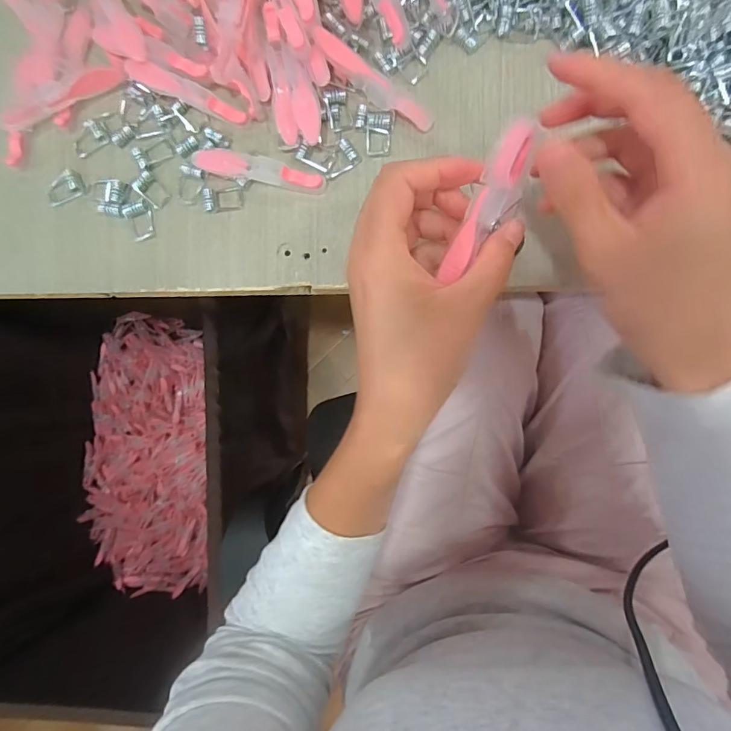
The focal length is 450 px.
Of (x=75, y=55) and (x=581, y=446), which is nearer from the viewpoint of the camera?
(x=75, y=55)

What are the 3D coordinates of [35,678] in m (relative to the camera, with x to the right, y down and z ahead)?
(-0.585, 0.554, 0.803)

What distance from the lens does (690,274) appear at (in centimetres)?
17.2

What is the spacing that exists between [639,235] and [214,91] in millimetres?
247

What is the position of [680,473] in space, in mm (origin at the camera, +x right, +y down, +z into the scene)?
(150, 51, 217)

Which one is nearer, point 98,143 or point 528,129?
point 528,129

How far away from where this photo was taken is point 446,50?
26.3cm

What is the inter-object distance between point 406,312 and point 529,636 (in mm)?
254

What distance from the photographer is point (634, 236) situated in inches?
6.90

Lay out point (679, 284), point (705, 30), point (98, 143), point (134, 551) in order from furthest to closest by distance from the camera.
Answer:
point (134, 551) → point (98, 143) → point (705, 30) → point (679, 284)

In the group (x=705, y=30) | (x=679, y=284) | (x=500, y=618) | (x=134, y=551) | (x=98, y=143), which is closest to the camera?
(x=679, y=284)

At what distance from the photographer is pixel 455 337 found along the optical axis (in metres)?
0.201

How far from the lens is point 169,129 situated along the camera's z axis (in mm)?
277

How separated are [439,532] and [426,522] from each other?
0.015m

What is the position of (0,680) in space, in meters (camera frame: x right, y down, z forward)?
(-0.605, 0.522, 0.751)

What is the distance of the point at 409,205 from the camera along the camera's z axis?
19.1 cm

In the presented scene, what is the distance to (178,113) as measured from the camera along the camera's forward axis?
273 mm

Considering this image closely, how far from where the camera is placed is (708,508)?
21.8 centimetres

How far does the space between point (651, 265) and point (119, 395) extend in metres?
1.045

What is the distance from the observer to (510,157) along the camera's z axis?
0.191 meters

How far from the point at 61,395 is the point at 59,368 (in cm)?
5.6

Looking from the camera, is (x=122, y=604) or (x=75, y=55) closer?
(x=75, y=55)

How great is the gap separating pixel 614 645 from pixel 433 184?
0.338 metres
